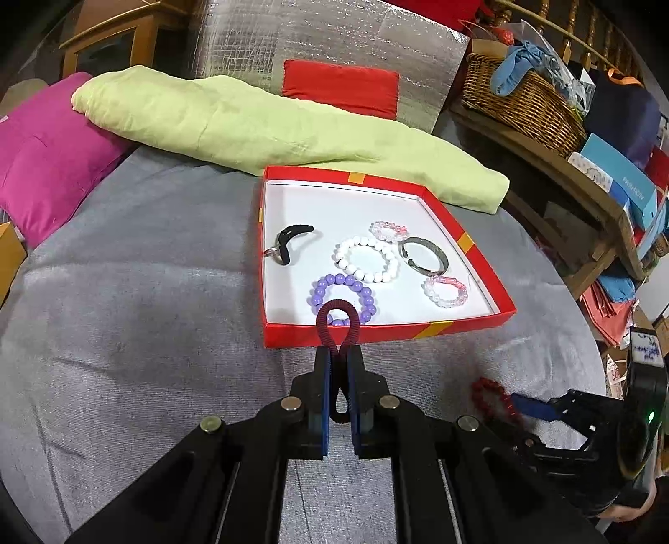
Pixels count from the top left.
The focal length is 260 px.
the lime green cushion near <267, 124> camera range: 323mm
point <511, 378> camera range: 207mm
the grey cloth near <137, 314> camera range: 165mm
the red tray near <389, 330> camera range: 189mm
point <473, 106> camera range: 594mm
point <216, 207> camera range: 283mm
